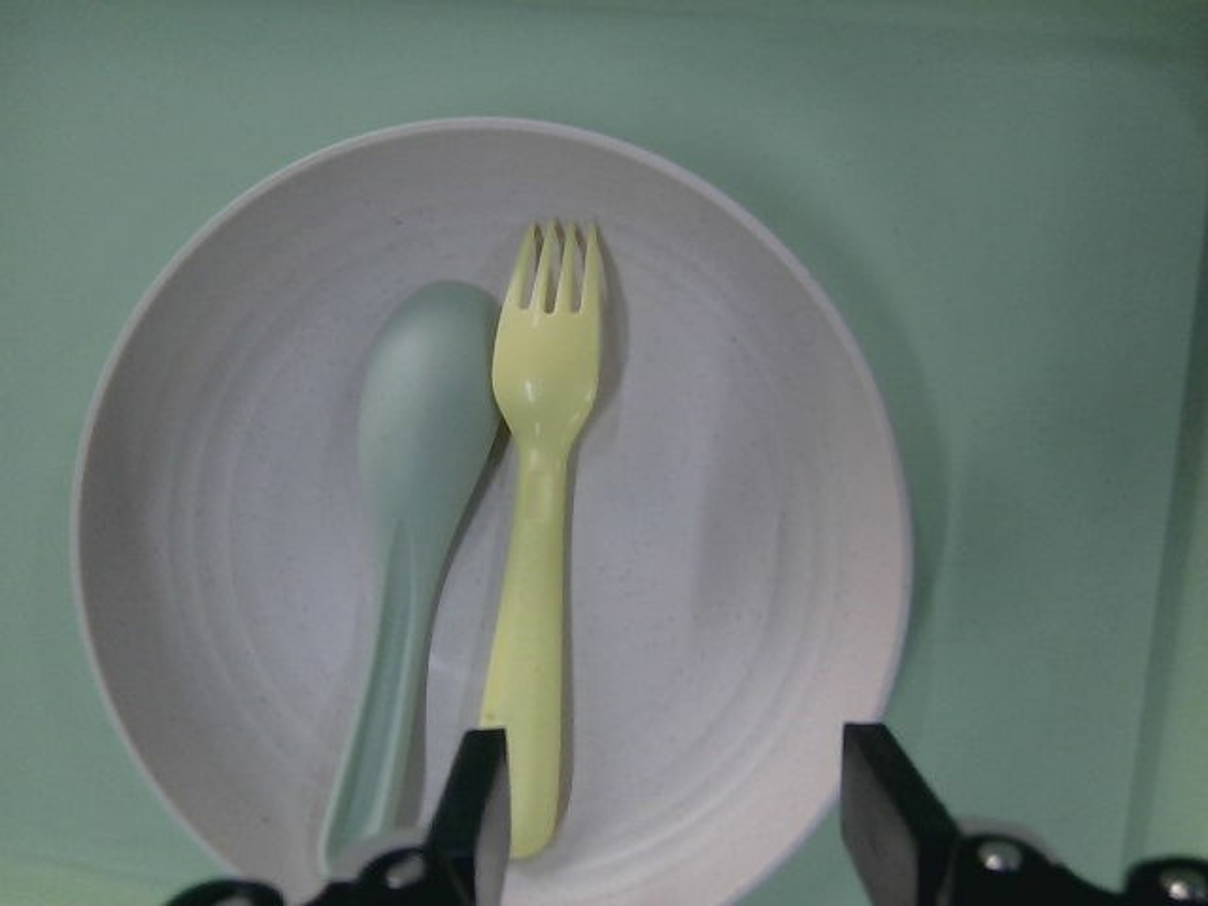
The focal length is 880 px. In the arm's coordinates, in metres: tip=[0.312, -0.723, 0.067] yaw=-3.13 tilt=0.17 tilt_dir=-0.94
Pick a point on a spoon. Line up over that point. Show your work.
Spoon: pixel (429, 416)
Going straight down, the gripper lands at: (682, 694)
Gap right in the picture ~ -0.059 m
Gap up in the picture ~ 0.071 m
Picture right, in the arm's axes = (cos(yaw), sin(yaw)) = (cos(-3.13), sin(-3.13)) = (-1.000, -0.012)
Picture up, in the arm's axes = (-sin(yaw), cos(yaw)) = (0.012, -1.000)
Move = gap right * picture right + gap up * picture up = -0.059 * (-1.000, -0.012) + 0.071 * (0.012, -1.000) = (0.060, -0.070) m
Target = tip + move = (0.312, -0.723) + (0.060, -0.070) = (0.372, -0.793) m
Distance to move = sqrt(0.060**2 + (-0.070)**2) = 0.092 m
Lined up before moving (within 0.02 m)? 0.092 >= 0.02, so no
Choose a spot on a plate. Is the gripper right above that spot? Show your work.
Plate: pixel (740, 536)
Going straight down, the gripper lands at: (682, 694)
Gap right in the picture ~ 0.015 m
Gap up in the picture ~ 0.040 m
Picture right, in the arm's axes = (cos(yaw), sin(yaw)) = (cos(-3.13), sin(-3.13)) = (-1.000, -0.012)
Picture up, in the arm's axes = (-sin(yaw), cos(yaw)) = (0.012, -1.000)
Move = gap right * picture right + gap up * picture up = 0.015 * (-1.000, -0.012) + 0.040 * (0.012, -1.000) = (-0.015, -0.040) m
Target = tip + move = (0.312, -0.723) + (-0.015, -0.040) = (0.297, -0.763) m
Distance to move = sqrt((-0.015)**2 + (-0.040)**2) = 0.043 m
Lined up (within 0.02 m)? 0.043 >= 0.02, so no
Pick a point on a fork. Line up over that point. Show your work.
Fork: pixel (548, 335)
Going straight down, the gripper lands at: (682, 694)
Gap right in the picture ~ -0.029 m
Gap up in the picture ~ 0.089 m
Picture right, in the arm's axes = (cos(yaw), sin(yaw)) = (cos(-3.13), sin(-3.13)) = (-1.000, -0.012)
Picture up, in the arm's axes = (-sin(yaw), cos(yaw)) = (0.012, -1.000)
Move = gap right * picture right + gap up * picture up = -0.029 * (-1.000, -0.012) + 0.089 * (0.012, -1.000) = (0.030, -0.089) m
Target = tip + move = (0.312, -0.723) + (0.030, -0.089) = (0.342, -0.812) m
Distance to move = sqrt(0.030**2 + (-0.089)**2) = 0.094 m
Lined up before moving (within 0.02 m)? 0.094 >= 0.02, so no
